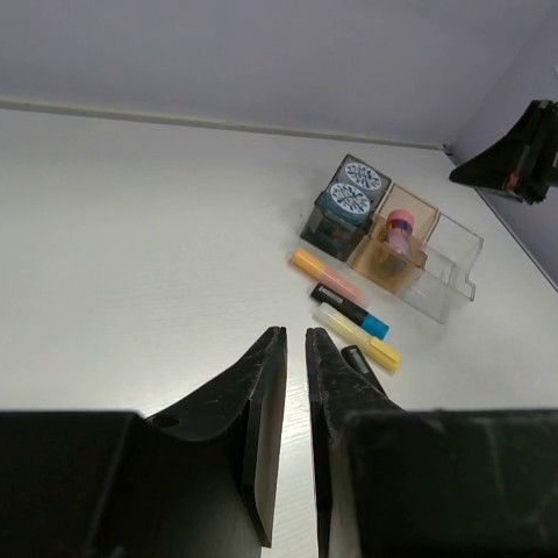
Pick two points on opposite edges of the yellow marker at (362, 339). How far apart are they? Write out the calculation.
True size: about 11.5 cm
Edges: (319, 309), (399, 365)
Size in pixels = sqrt((399 - 319)^2 + (365 - 309)^2) = 98 px
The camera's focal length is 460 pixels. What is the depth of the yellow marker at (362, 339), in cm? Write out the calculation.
Depth = focal length * true size / size in pixels = 460 * 11.5 / 98 = 54.0 cm
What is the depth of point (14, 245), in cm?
44.6
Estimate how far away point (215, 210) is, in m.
0.59
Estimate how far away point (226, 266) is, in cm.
54.1
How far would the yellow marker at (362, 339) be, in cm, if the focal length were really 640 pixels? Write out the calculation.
Depth = focal length * true size / size in pixels = 640 * 11.5 / 98 = 75.1 cm
